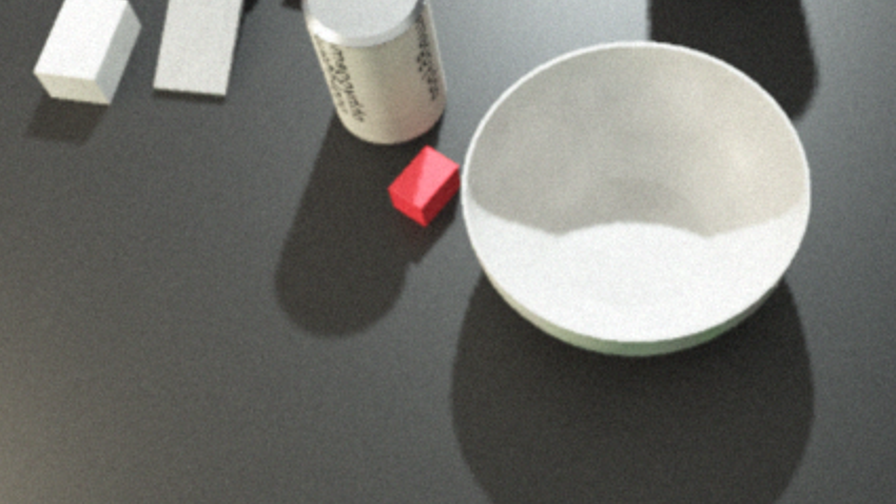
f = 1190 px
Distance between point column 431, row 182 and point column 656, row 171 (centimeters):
14.4 cm
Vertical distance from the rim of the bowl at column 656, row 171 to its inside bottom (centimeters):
7.0 cm
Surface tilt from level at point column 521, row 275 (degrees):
41 degrees
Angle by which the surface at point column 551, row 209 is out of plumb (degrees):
61 degrees
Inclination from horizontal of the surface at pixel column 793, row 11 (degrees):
0 degrees
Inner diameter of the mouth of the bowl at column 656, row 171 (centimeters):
19.4 cm
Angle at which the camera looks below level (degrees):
61 degrees
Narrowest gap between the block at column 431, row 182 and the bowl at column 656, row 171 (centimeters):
3.0 cm
